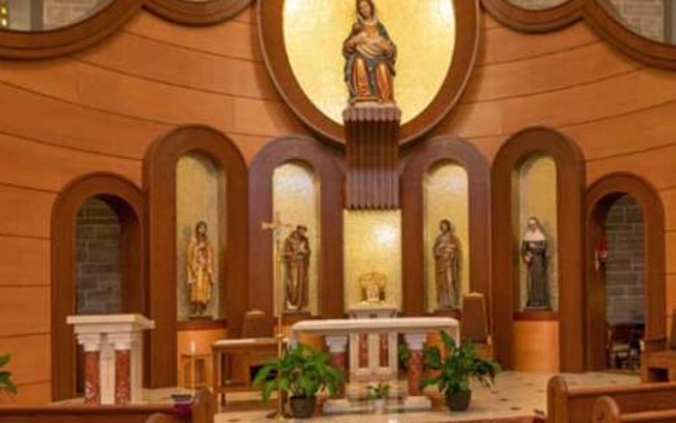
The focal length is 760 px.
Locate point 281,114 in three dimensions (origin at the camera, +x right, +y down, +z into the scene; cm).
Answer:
(-76, -130, 1025)

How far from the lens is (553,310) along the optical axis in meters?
9.83

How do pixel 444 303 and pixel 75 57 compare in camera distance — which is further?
pixel 444 303

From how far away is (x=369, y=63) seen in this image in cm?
995

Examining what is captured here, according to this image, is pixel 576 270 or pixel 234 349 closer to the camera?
pixel 234 349

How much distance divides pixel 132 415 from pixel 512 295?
265 inches

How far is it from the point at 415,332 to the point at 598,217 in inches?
148

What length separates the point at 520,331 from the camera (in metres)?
9.95

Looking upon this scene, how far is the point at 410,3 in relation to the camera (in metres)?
10.8

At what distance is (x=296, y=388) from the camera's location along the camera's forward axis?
6.65m

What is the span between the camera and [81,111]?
8571mm

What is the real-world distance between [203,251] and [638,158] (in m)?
5.47

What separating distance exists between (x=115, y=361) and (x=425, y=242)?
5.12 meters

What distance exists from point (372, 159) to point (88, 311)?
4.56 m

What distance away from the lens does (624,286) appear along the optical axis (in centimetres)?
1229

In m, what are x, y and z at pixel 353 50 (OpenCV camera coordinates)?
(0.21, -2.10, 9.99)

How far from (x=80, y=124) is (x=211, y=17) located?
7.66 feet

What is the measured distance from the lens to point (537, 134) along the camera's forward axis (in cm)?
996

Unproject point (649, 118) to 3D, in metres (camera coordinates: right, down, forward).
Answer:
(3.78, -1.12, 9.14)

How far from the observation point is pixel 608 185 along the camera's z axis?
947cm
